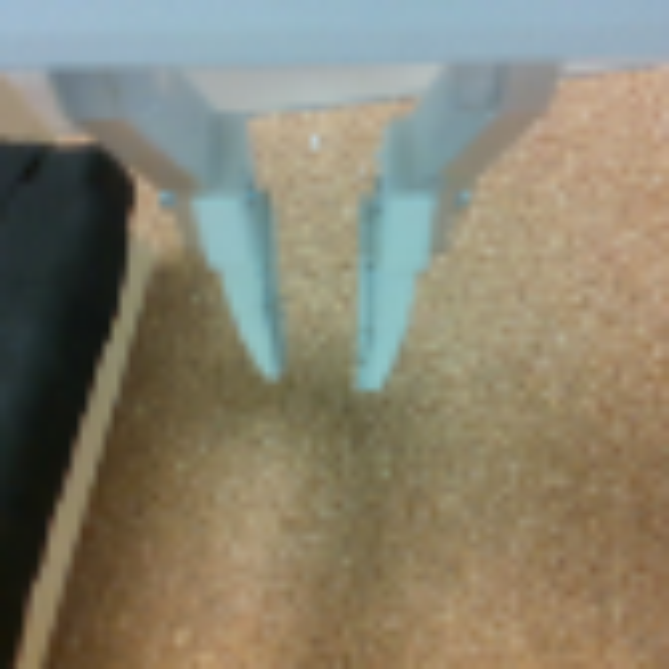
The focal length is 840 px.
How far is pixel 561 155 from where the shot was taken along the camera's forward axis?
367mm

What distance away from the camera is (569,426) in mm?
309

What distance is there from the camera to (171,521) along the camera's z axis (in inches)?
13.12

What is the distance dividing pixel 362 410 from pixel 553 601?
0.101 m

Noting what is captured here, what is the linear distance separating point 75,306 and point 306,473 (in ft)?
0.512

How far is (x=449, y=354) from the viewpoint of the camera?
33.6 centimetres

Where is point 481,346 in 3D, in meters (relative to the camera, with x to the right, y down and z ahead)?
(0.055, 0.004, 0.334)

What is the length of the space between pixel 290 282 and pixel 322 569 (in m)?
0.128

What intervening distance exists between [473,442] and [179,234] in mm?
179

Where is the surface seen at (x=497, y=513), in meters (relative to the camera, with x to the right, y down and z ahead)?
(0.055, 0.064, 0.301)

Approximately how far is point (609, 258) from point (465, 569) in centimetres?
13.6

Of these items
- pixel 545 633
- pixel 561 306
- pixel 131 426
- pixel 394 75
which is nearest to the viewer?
pixel 545 633

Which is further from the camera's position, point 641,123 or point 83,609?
point 641,123

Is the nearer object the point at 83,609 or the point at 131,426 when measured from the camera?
the point at 83,609

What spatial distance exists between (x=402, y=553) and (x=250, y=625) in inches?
2.39

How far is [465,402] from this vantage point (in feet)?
1.063

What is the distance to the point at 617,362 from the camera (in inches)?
12.42

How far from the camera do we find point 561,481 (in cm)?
30.0

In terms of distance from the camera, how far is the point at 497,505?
0.302m

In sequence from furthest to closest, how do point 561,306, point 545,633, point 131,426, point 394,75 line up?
point 394,75 > point 131,426 > point 561,306 > point 545,633

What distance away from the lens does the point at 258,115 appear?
427mm

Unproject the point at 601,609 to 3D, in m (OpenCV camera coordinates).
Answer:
(0.085, 0.090, 0.277)

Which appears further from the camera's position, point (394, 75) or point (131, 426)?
point (394, 75)
